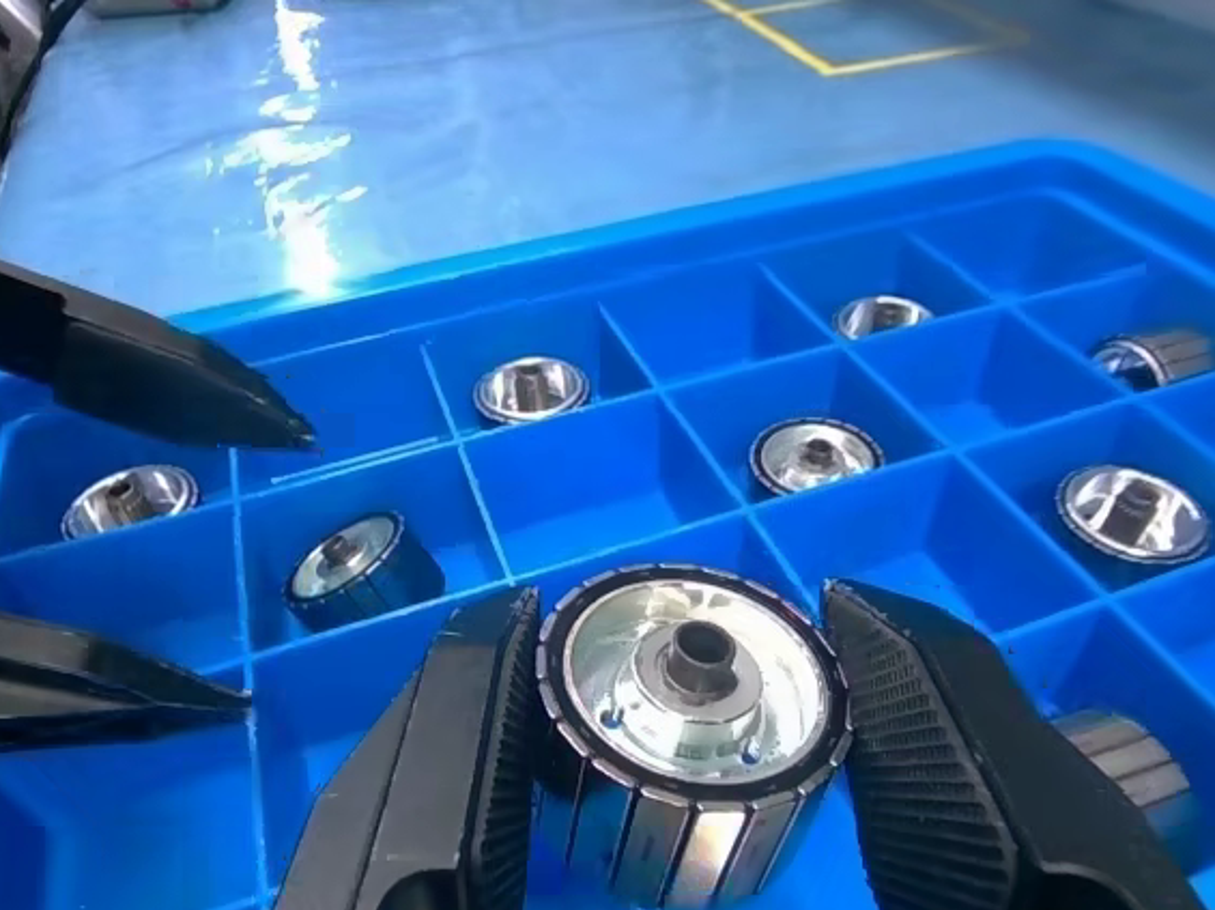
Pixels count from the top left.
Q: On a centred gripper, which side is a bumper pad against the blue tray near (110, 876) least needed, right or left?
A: Right.
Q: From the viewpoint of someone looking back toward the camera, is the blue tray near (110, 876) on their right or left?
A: Right.
